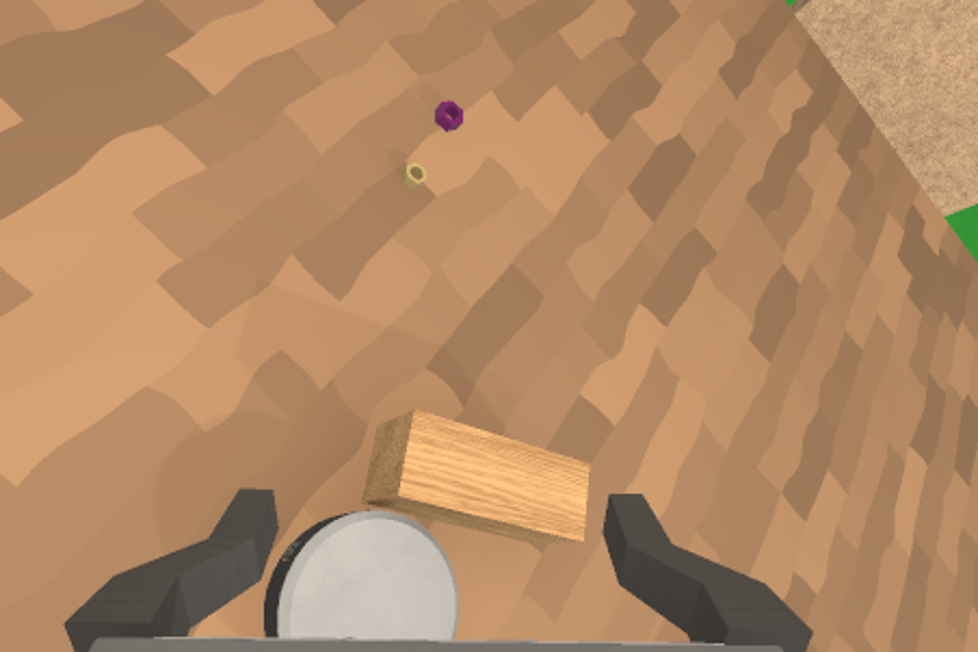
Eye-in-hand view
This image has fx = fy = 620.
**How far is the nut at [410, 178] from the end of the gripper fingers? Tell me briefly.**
I estimate 0.257m.

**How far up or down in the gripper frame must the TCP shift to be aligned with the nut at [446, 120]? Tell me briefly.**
Go 0.067m up.

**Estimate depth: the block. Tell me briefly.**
The block sits about 0.299m away.

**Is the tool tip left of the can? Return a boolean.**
false

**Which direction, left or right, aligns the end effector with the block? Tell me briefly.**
Confirmed: right.

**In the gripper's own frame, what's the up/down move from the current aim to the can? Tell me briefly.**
Shift 0.096m down to line up.

